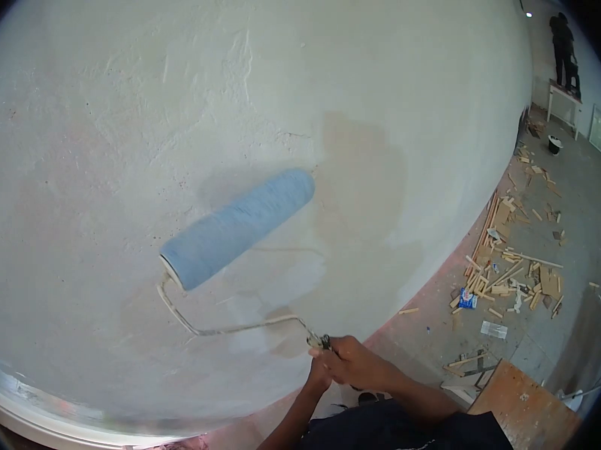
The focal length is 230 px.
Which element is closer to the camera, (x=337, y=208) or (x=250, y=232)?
(x=250, y=232)

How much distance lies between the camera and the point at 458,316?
1.204 meters

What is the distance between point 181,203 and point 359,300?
705 millimetres

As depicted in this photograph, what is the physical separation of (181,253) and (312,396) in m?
0.445

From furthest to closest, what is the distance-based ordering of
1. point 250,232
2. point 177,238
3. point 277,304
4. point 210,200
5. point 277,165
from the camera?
point 277,304 → point 277,165 → point 210,200 → point 250,232 → point 177,238

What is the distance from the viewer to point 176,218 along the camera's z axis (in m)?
0.285

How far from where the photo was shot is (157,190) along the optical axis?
0.250m

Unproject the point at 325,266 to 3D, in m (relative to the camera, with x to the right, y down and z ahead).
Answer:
(0.060, 0.097, 0.535)

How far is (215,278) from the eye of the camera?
1.249 ft

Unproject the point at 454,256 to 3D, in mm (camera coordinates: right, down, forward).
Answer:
(1174, 236, 1453)

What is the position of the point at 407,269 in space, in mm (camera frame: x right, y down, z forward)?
(499, 205, 977)

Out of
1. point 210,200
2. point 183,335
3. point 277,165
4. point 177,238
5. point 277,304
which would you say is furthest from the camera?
point 277,304

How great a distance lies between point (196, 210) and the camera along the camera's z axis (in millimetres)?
298

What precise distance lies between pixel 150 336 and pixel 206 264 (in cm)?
32.0

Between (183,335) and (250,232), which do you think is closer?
(250,232)

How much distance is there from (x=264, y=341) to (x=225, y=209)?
49.1 centimetres

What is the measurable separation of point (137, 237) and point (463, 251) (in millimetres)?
1902

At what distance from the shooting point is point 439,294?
133.2cm

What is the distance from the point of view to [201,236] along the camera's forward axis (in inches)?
7.93

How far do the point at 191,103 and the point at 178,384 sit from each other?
74.0cm

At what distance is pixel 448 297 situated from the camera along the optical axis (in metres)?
1.304

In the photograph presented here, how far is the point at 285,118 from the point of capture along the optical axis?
0.302 metres

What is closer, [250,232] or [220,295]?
[250,232]
